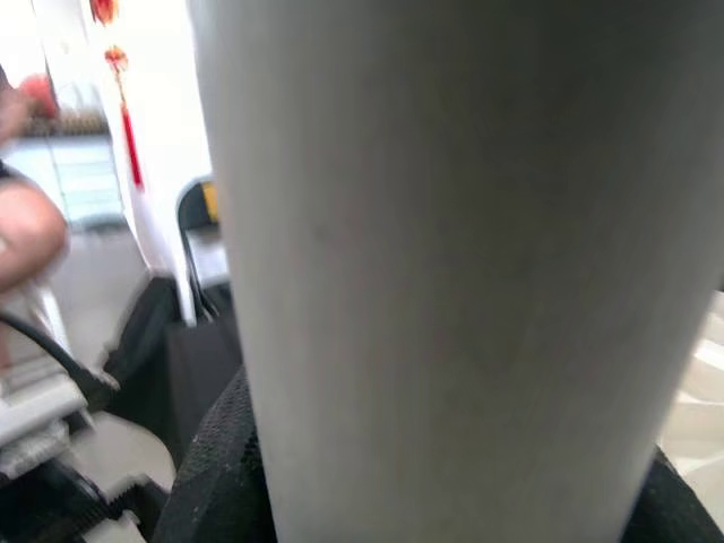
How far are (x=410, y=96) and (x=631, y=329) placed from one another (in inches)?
1.33

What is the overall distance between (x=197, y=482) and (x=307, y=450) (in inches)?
0.62

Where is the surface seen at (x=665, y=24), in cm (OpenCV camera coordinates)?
(2.5, -2.0, 3.8)

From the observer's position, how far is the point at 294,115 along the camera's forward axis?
0.044 meters

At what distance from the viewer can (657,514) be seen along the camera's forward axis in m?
0.062

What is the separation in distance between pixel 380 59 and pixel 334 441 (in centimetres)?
4.3

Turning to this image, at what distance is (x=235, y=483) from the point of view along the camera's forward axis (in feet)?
0.202

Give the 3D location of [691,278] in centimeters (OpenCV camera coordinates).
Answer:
(3.5, 0.1, 4.9)

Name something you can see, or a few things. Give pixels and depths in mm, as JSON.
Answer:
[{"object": "table leg", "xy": [451, 259], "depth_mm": 44}]

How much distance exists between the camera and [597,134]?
4.0cm

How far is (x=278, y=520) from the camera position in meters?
0.064

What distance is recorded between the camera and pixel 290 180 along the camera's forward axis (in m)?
0.047

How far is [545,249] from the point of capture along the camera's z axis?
43 millimetres

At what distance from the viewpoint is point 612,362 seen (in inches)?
1.96
